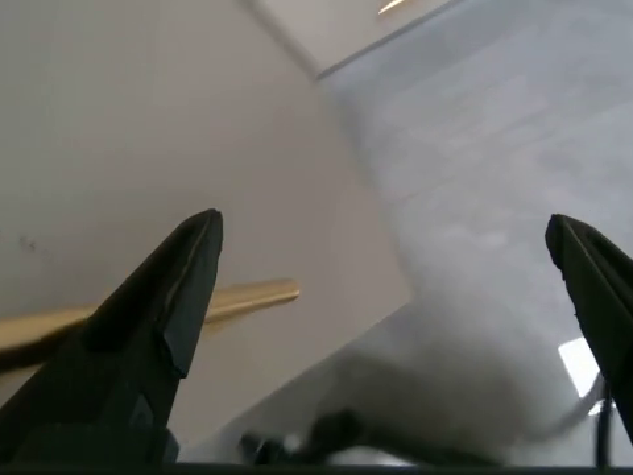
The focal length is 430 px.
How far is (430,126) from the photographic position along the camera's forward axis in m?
0.731

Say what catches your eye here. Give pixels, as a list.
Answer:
- gold handle [259,297]
- door [94,133]

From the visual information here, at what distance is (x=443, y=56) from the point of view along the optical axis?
28.69 inches

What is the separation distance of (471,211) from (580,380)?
0.306 metres

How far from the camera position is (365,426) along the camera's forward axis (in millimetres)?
744

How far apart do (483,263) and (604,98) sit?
316 mm

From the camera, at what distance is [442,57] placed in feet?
2.393

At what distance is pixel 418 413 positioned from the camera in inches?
28.02

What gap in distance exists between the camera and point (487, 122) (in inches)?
27.39

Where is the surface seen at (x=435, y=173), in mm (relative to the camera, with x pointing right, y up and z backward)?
(202, 108, -716)

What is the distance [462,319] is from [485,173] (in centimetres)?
24.1

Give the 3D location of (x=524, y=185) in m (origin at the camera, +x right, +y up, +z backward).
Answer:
(0.333, 0.084, -0.669)

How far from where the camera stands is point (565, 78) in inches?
25.91

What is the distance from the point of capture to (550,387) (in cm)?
64.0

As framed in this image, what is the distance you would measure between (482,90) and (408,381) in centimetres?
50.2
